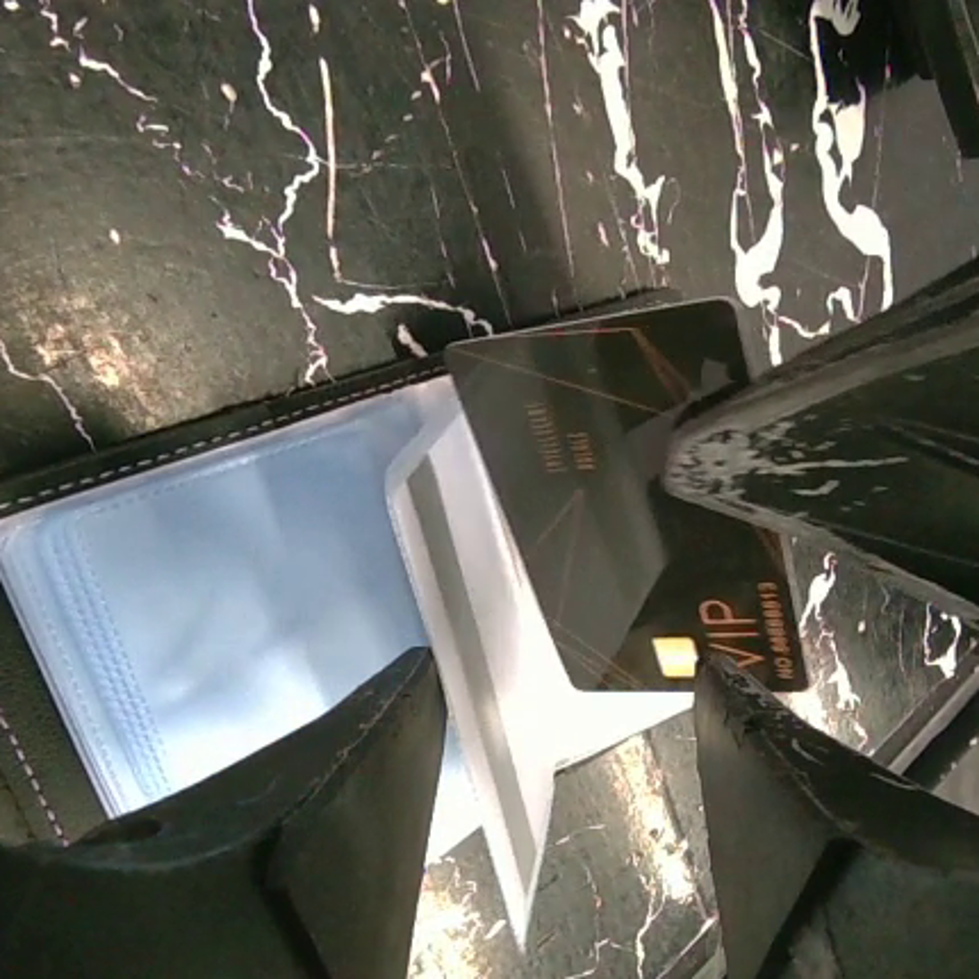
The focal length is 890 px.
Centering the tool tip on the black VIP credit card @ (652, 581) calls for a sideways translation of 1.6 cm to the right.
The axial distance from the jaws to the black VIP credit card @ (652, 581) is 2.7 cm.
